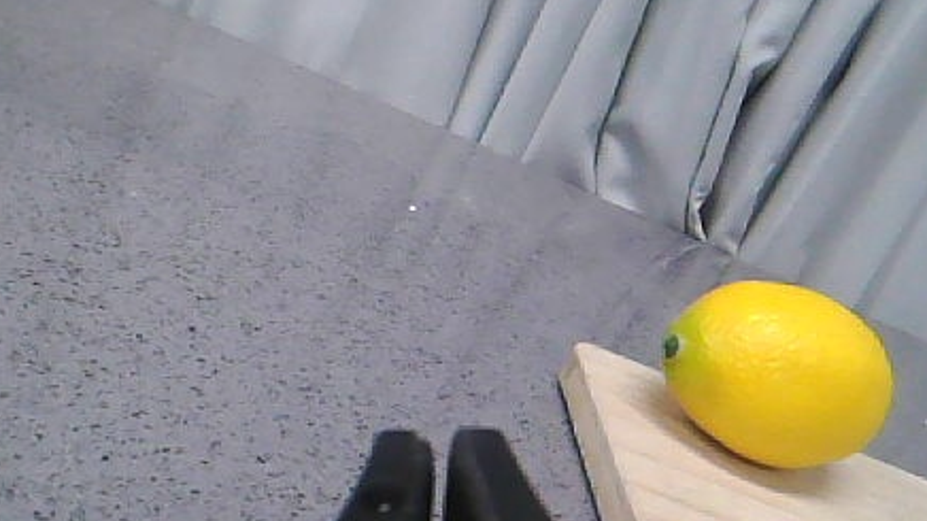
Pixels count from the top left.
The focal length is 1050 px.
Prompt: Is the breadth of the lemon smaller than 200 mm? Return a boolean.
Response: True

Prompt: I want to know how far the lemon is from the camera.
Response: Roughly 357 mm from the viewpoint.

